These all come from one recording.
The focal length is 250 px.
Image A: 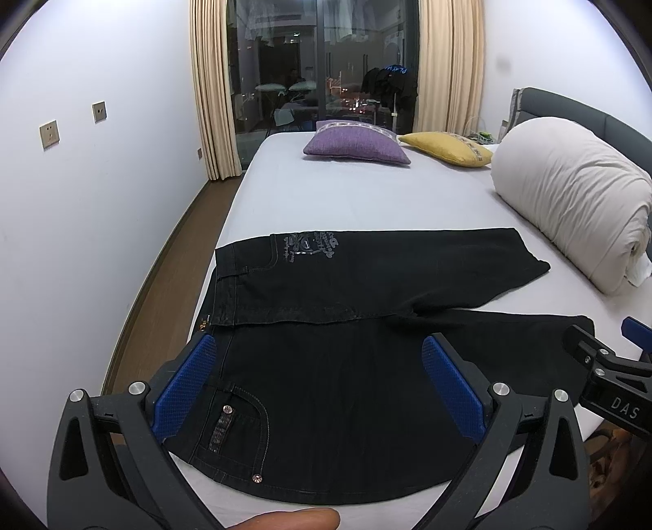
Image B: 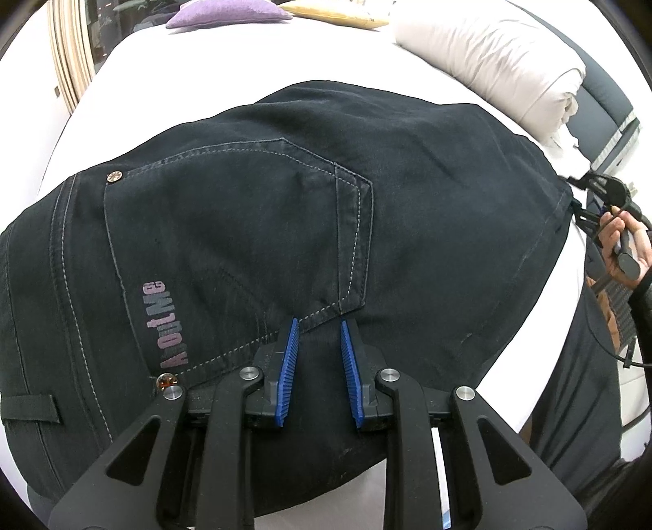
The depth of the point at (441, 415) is 62 millimetres.
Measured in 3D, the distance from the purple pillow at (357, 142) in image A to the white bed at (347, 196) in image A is 480 millimetres.
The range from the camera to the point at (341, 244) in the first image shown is 554 millimetres.
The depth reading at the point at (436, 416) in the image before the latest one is 270 millimetres.
